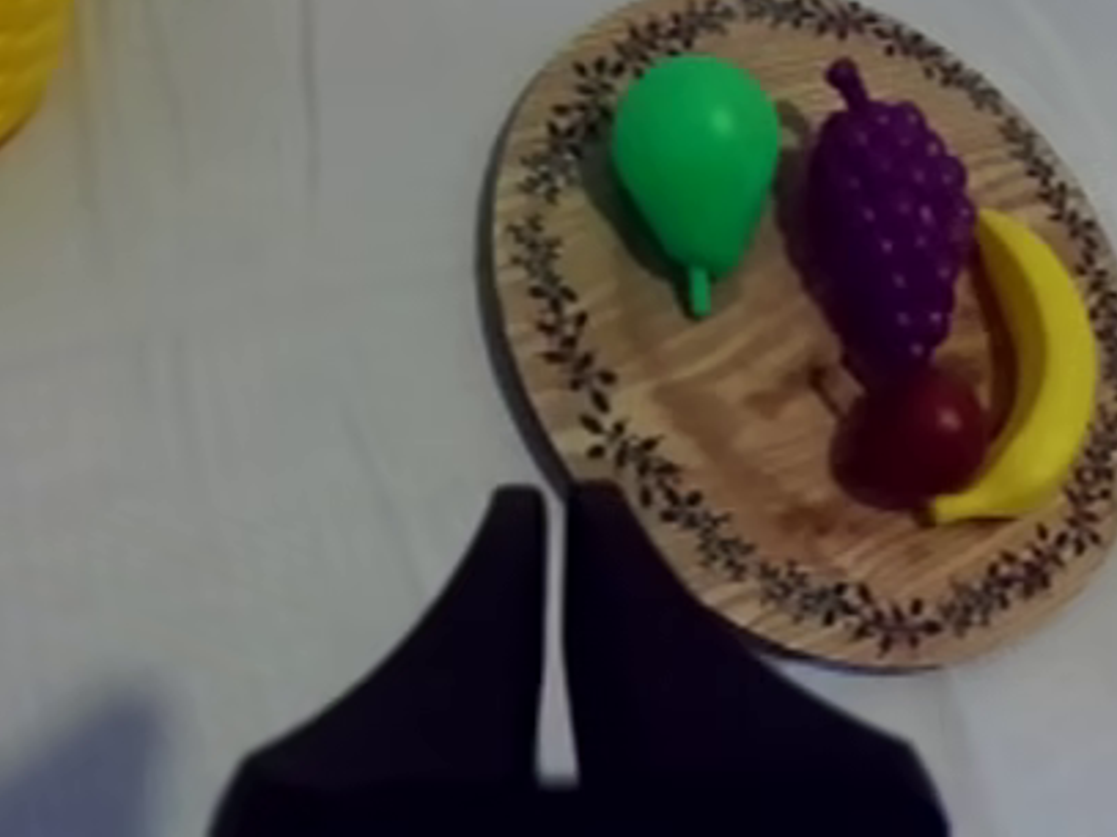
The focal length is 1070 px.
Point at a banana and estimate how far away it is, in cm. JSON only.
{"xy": [1036, 369], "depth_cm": 42.8}
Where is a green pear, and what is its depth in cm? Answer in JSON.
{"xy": [695, 152], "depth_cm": 40.1}
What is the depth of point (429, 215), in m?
0.431
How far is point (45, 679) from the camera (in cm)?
31.9
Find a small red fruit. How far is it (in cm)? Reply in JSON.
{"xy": [915, 434], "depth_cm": 39.0}
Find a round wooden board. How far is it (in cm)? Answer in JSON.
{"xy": [709, 465], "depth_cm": 40.5}
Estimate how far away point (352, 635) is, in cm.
35.0
